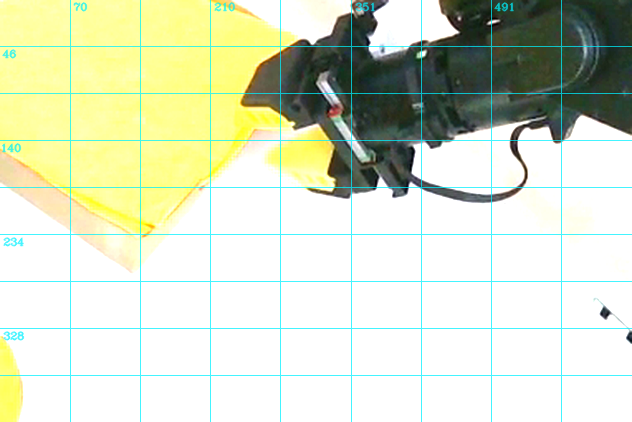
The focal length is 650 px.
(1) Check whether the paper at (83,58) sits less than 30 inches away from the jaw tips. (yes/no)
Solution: Yes.
